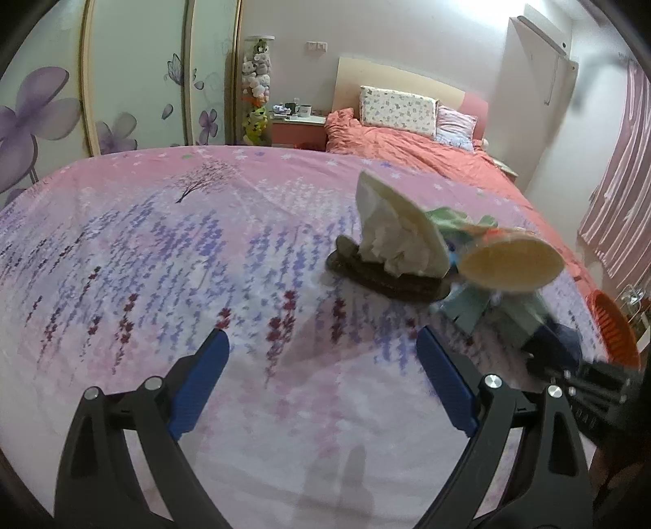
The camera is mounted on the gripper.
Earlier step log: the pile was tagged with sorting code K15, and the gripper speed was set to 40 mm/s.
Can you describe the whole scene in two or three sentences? A wide-angle view shows a bedroom with a large surface in front covered by a pink and purple floral cloth, with a jumbled pile of fabric-like items on it. Dark gripper jaws with blue pads reach in from the bottom of the picture. Behind are a bed with coral bedding, a bedside table, flower-decorated wardrobe panels and a patterned curtain.
What's the distance from my viewpoint to the point at (243, 329)? Roughly is fine. 161 mm.
Need depth of the point at (513, 263) from the camera. Roughly is fine. Estimated at 138 mm.
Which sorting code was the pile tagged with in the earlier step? The pile was tagged with sorting code K15.
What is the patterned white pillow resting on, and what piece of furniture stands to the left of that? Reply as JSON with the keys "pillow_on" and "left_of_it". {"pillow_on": "bed", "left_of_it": "bedside table"}
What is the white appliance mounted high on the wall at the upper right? It is an air conditioner.
